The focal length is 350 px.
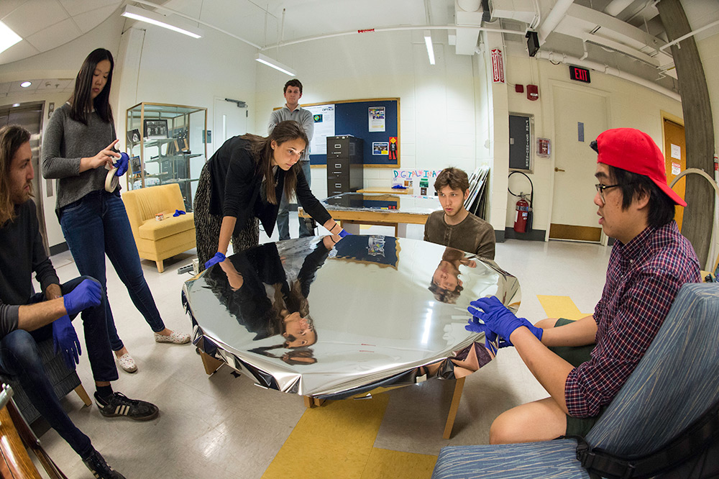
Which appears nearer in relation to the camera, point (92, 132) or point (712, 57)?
point (92, 132)

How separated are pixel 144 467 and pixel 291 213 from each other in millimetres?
5554

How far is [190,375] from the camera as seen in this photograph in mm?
1951

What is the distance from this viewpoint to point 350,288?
144 centimetres

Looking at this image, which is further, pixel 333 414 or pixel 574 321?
pixel 333 414

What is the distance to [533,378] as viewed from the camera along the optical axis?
1936mm

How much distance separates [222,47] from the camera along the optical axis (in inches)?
183

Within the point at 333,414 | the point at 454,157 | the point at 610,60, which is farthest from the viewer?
the point at 454,157

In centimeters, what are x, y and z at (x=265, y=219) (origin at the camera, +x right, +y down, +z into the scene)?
(-60, -13, 226)

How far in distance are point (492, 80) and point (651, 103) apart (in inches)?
79.1

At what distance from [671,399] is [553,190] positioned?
4653 mm

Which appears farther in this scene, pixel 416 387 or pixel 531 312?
pixel 531 312

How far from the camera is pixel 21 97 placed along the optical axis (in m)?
2.24

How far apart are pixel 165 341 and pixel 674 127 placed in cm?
434

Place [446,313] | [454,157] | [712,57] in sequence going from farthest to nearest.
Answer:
[454,157] > [712,57] > [446,313]

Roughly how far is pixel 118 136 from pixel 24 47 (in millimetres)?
982

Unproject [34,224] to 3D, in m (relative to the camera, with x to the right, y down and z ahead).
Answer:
(-1.38, -0.06, 1.49)

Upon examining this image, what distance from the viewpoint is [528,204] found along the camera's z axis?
500 cm

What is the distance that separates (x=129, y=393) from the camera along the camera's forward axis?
1812 millimetres

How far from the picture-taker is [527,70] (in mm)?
4664

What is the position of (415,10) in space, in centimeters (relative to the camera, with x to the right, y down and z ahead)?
(82, -334, 512)

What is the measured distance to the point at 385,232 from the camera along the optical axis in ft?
18.0

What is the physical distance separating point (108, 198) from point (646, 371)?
229 centimetres
